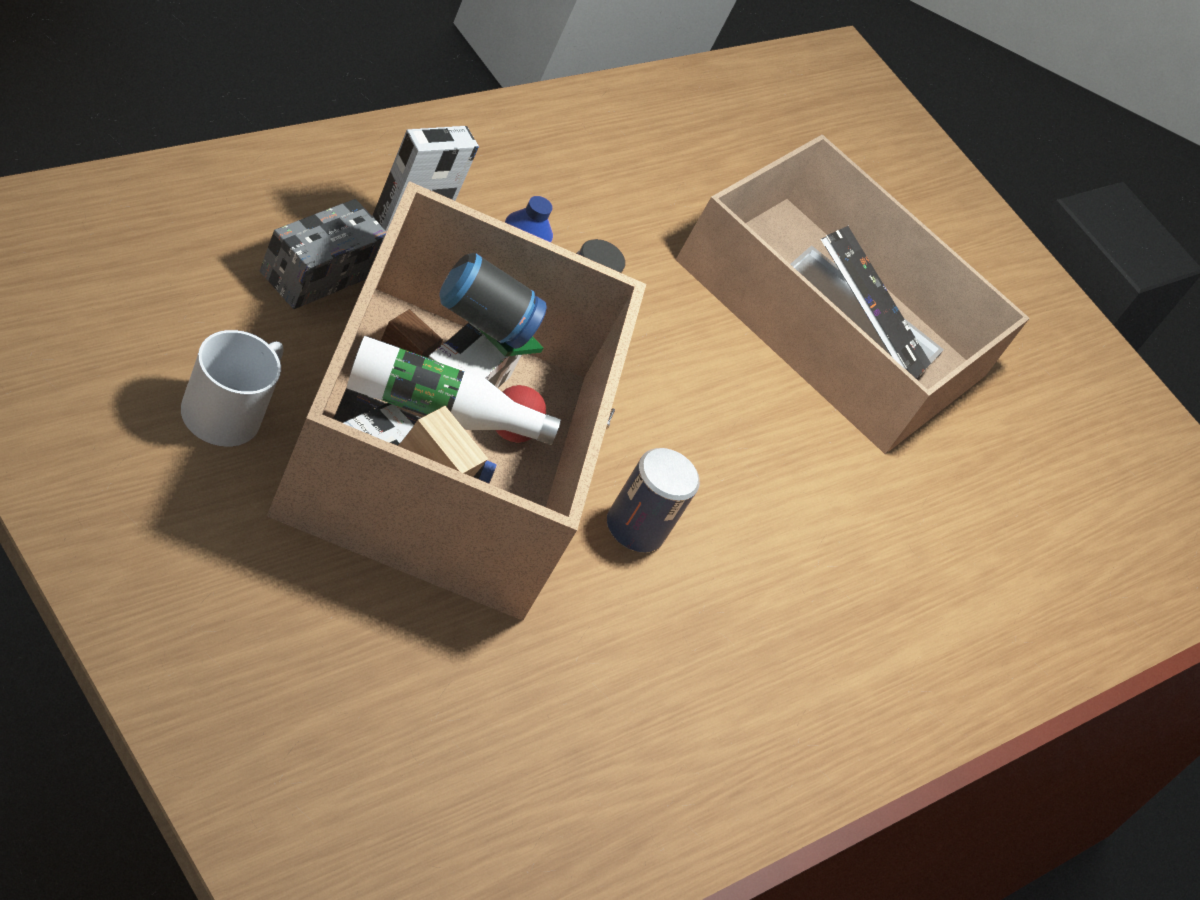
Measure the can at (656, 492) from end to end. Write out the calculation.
Real size ≈ 12.6 cm
Opposite edges: (623, 545), (681, 454)
Size in pixels = √((681 - 623)² + (545 - 454)²) = 108 px
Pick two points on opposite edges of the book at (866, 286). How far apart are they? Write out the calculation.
Real size ≈ 21.4 cm
Opposite edges: (834, 232), (919, 374)
Size in pixels = √((919 - 834)² + (374 - 232)²) = 165 px
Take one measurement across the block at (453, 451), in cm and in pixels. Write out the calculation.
Real size ≈ 8.1 cm
Opposite edges: (417, 422), (477, 470)
Size in pixels = √((477 - 417)² + (470 - 422)²) = 77 px
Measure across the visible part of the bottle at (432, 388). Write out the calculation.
Real size ≈ 23.0 cm
Opposite edges: (355, 362), (556, 432)
Size in pixels = √((556 - 355)² + (432 - 362)²) = 213 px
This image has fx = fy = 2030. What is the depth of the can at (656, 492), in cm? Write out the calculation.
Distance from the camera = focal length × real size / size in pixels = 2030 × 12.6 / 108 = 236.8 cm
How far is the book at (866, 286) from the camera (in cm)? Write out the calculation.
Distance from the camera = focal length × real size / size in pixels = 2030 × 21.4 / 165 = 263.3 cm
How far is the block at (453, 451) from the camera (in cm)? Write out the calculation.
Distance from the camera = focal length × real size / size in pixels = 2030 × 8.1 / 77 = 213.5 cm
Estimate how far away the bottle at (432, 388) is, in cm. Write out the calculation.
Distance from the camera = focal length × real size / size in pixels = 2030 × 23.0 / 213 = 219.2 cm
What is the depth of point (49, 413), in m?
2.160
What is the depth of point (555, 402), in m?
2.439
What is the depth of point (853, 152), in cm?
298.5
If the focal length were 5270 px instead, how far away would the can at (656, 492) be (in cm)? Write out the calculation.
Distance from the camera = focal length × real size / size in pixels = 5270 × 12.6 / 108 = 614.8 cm
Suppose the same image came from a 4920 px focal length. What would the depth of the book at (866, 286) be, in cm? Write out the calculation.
Distance from the camera = focal length × real size / size in pixels = 4920 × 21.4 / 165 = 638.1 cm
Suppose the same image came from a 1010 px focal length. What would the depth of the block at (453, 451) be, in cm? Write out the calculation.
Distance from the camera = focal length × real size / size in pixels = 1010 × 8.1 / 77 = 106.2 cm
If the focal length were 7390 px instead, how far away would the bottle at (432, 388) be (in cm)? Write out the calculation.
Distance from the camera = focal length × real size / size in pixels = 7390 × 23.0 / 213 = 798.0 cm
